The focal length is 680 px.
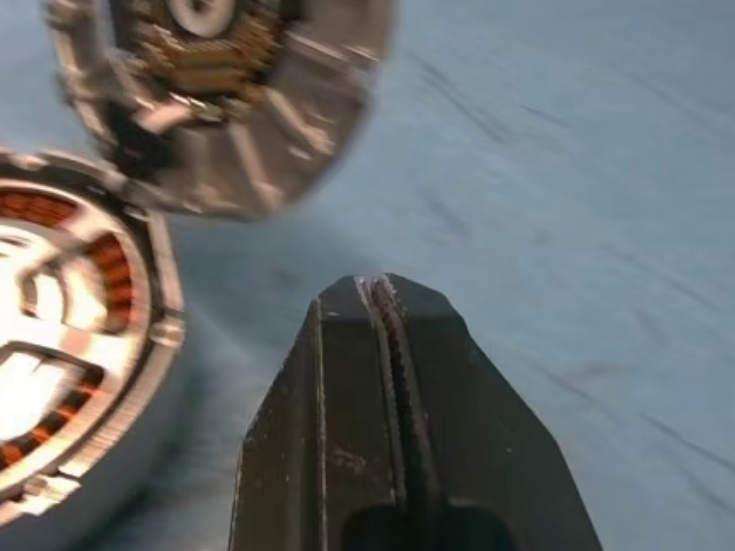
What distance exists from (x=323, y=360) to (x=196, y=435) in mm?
92

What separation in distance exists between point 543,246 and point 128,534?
13.6 centimetres

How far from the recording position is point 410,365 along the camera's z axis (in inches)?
2.98

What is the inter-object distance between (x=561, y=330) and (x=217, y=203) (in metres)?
0.100

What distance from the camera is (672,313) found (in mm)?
194

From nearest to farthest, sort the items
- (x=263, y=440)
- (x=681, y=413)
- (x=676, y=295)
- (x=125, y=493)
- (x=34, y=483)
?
1. (x=263, y=440)
2. (x=34, y=483)
3. (x=125, y=493)
4. (x=681, y=413)
5. (x=676, y=295)

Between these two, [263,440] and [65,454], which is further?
[65,454]

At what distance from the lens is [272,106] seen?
0.416ft

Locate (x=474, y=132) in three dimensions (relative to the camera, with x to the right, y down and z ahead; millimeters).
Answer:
(36, -50, 234)

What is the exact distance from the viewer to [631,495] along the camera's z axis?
0.160 meters

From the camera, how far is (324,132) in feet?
0.390

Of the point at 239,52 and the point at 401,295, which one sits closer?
the point at 401,295

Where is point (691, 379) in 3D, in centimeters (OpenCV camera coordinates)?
(8.1, 2.6, 18.1)

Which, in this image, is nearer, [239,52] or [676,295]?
[239,52]

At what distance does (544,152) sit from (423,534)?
18.7cm

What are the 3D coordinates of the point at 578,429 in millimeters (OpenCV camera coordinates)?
(49, 36, 169)

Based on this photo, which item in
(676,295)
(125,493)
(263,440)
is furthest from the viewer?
(676,295)

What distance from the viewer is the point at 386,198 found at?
8.30 inches

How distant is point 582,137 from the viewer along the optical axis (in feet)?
0.780

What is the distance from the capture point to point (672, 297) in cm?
19.7

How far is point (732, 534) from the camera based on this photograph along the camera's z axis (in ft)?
0.517

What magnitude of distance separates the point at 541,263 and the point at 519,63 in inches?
3.93

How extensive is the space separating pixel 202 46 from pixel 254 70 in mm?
16
